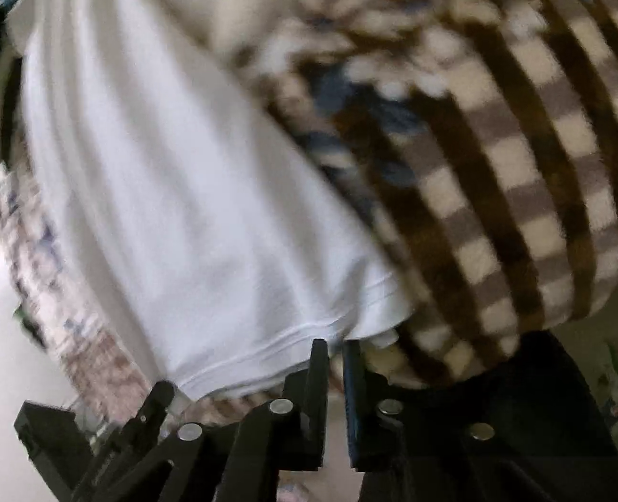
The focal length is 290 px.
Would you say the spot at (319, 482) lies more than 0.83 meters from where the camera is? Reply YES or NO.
YES.
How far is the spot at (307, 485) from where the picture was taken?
1.22 meters.
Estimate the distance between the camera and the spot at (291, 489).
1.28 meters.
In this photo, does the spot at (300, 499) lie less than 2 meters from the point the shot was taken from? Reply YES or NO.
YES.
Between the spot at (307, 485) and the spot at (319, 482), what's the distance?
0.14 meters.
